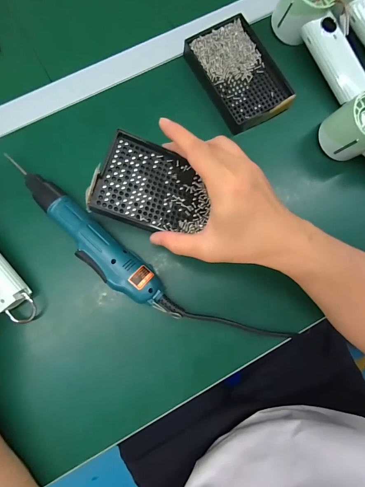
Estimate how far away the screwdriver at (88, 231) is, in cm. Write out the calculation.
Opposite edges: (19, 170), (182, 311)
Physical size across the line of sight: about 25.2 cm
Size in pixels = sqrt((182 - 19)^2 + (311 - 170)^2) = 216 px
Focal length: about 260 px
Distance from the camera = focal length * physical size / size in pixels = 260 * 25.2 / 216 = 30.3 cm
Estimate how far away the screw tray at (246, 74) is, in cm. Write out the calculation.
Opposite edges: (209, 28), (267, 120)
Physical size across the line of sight: about 14.4 cm
Size in pixels = sqrt((267 - 209)^2 + (120 - 28)^2) = 109 px
Distance from the camera = focal length * physical size / size in pixels = 260 * 14.4 / 109 = 34.3 cm
